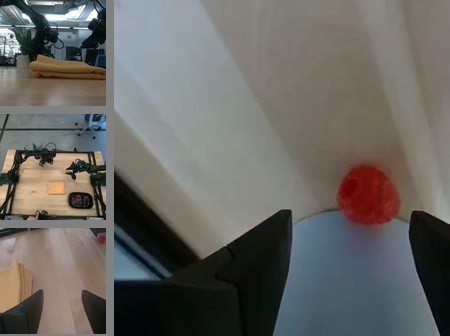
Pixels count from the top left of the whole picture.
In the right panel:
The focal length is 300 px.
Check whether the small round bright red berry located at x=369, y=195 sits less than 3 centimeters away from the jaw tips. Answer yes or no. Yes.
